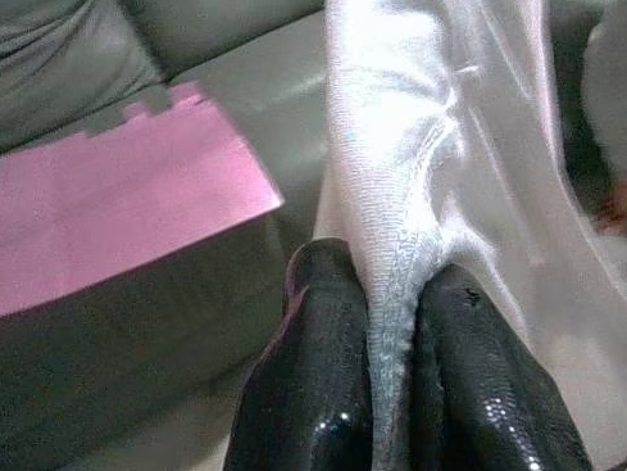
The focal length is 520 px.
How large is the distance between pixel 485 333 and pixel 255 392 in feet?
0.10

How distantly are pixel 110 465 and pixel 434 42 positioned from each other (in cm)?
96.2

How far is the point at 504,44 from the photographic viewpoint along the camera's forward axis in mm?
162

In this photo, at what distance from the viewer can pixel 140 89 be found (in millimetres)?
1026

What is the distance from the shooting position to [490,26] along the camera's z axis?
158 mm

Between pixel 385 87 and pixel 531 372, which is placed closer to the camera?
pixel 531 372

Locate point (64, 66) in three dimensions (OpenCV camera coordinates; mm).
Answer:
(-445, -303, 958)

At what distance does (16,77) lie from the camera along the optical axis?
0.93 metres

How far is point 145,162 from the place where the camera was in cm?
79.7

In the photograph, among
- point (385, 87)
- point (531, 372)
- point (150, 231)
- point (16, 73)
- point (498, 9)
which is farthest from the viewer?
point (16, 73)

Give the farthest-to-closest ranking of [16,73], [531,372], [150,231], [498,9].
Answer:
[16,73] → [150,231] → [498,9] → [531,372]

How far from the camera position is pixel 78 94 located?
97.1 centimetres

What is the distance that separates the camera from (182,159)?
2.555 ft

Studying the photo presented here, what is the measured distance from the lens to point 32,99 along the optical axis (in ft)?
3.08

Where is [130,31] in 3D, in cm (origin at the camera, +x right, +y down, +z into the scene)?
(-35.0, -39.0, 101.6)

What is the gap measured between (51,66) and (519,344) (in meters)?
1.06

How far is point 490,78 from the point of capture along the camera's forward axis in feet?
0.53

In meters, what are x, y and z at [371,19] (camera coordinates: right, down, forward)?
(0.012, -0.045, 0.107)

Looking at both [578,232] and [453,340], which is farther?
[578,232]

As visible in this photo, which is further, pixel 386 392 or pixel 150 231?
pixel 150 231

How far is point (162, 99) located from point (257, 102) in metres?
0.19

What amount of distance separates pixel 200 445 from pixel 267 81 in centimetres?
63.2
